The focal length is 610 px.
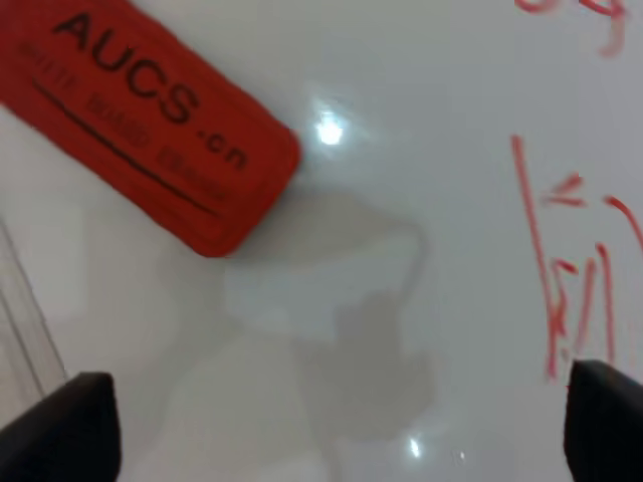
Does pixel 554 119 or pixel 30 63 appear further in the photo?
pixel 554 119

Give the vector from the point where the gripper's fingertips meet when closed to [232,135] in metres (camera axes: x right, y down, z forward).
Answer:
(-0.033, -0.066, 0.085)

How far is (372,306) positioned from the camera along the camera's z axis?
24.8cm

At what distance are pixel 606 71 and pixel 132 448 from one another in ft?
0.785

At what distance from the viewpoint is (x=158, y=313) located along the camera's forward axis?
23.8 cm

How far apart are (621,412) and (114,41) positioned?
0.179 metres

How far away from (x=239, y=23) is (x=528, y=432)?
0.671ft

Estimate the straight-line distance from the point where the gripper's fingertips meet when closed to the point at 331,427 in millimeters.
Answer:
143

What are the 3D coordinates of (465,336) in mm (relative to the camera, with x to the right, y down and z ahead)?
(59, 39, 255)

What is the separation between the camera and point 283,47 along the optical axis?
0.229 meters

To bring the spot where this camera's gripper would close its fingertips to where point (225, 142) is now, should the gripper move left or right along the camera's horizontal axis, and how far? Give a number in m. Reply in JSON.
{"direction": "left", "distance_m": 0.035}

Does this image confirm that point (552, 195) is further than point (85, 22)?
Yes

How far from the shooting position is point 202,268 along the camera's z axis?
0.237 metres

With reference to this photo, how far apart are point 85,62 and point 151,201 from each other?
0.159ft

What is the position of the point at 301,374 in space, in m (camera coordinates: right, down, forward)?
(-0.009, 0.054, 0.250)

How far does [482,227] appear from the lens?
248 millimetres

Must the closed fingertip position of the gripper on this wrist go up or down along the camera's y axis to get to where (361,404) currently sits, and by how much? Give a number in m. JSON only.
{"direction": "down", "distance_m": 0.037}

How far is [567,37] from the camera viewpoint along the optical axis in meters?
0.241

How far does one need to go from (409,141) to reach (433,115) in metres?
0.013

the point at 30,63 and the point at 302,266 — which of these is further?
the point at 302,266

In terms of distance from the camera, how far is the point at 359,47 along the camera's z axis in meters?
0.233

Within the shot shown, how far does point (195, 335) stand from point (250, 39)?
0.377ft

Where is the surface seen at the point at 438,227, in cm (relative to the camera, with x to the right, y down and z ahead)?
(4.6, -0.6, 24.6)

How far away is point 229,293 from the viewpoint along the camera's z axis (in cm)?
24.0

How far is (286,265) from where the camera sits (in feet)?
0.792
